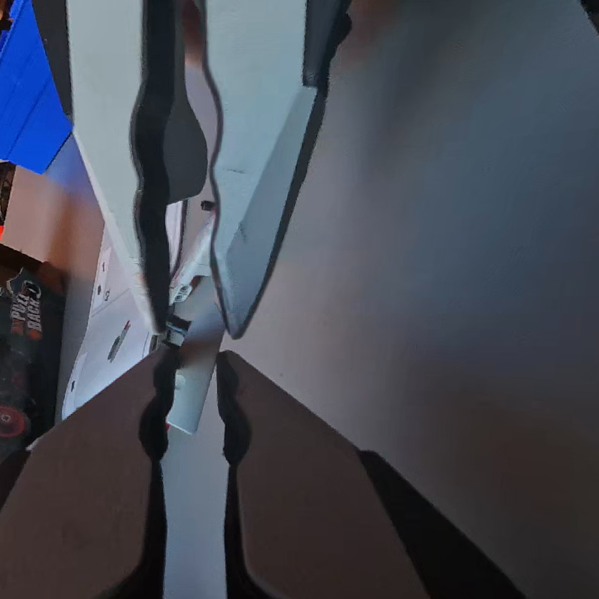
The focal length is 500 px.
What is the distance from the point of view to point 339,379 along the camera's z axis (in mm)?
185

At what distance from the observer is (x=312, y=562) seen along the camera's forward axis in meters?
0.069

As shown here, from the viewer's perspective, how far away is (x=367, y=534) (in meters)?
0.076

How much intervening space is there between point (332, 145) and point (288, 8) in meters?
0.113

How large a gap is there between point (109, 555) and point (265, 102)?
10.9cm

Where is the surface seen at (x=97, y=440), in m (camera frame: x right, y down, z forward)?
(-0.039, 0.027, 0.088)

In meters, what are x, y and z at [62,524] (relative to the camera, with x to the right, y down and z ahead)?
(-0.037, 0.035, 0.068)

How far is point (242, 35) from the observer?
13.4 cm

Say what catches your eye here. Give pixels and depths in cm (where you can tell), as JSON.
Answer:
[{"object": "blue bin", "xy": [14, 87], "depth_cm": 57.6}, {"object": "black pin", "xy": [175, 333]}, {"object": "grey table", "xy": [475, 256], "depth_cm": 17.0}]

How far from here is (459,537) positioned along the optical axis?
3.08 inches

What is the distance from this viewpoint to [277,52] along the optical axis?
13.3cm

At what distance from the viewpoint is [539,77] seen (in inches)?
7.22

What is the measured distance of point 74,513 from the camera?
7.0cm
